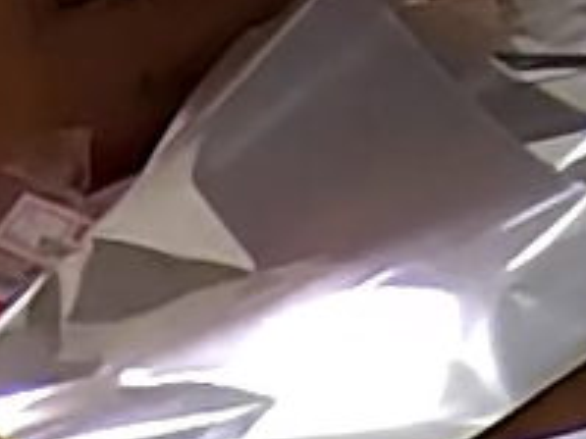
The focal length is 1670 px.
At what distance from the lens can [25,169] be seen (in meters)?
0.977

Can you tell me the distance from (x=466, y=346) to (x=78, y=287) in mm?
228

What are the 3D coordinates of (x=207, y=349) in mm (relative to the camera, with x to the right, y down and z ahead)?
(-43, 65, 843)

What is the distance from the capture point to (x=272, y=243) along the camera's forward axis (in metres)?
0.898

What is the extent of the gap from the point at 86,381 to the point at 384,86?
0.224m

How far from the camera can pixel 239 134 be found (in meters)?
0.906

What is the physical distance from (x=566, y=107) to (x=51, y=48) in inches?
13.25

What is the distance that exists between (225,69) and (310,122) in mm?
77

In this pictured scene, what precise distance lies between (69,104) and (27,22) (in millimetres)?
63

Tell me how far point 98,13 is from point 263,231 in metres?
0.211

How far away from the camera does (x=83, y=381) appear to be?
84.7 centimetres

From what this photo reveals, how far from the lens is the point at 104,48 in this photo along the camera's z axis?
1056 mm

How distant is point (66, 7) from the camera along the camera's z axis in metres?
1.039

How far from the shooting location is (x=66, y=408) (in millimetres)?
832

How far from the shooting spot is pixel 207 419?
0.810 meters

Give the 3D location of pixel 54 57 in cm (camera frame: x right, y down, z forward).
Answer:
(-15.1, -10.2, 106.8)

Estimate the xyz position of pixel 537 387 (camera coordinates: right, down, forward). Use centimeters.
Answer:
(11.4, 7.9, 77.8)

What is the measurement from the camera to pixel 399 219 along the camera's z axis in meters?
0.884
